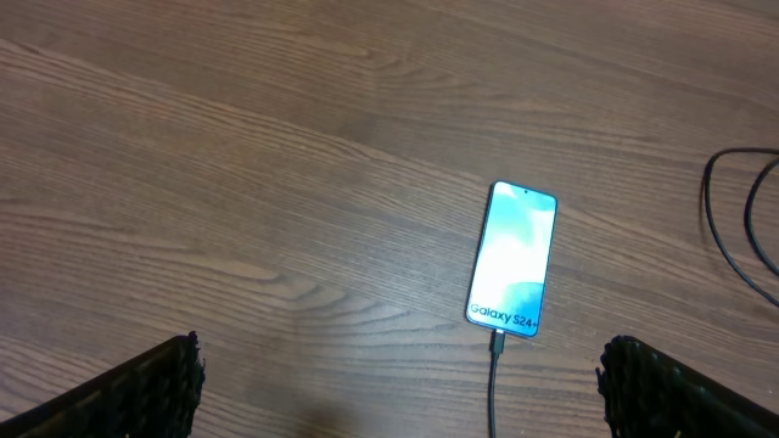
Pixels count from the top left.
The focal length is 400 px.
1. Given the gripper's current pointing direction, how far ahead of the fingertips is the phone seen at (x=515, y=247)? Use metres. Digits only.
0.294
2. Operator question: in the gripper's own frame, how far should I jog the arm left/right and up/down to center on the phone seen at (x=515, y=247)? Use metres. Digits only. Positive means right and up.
(+0.132, -0.139)
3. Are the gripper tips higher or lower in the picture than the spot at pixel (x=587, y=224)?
lower
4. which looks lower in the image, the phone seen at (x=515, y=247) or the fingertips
the fingertips
